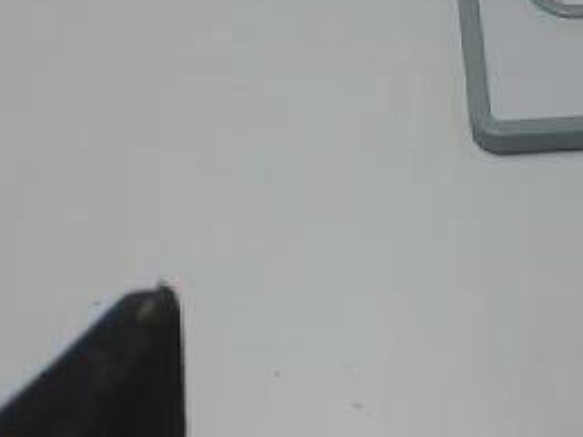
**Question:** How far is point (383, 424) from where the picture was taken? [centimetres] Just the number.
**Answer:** 35.1

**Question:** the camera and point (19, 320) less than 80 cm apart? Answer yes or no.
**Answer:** yes

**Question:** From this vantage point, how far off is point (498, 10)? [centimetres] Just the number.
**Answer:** 42.9

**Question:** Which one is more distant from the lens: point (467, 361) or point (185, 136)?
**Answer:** point (185, 136)

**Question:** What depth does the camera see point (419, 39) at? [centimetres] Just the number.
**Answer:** 43.5

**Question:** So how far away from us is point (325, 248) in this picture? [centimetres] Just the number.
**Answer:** 38.9

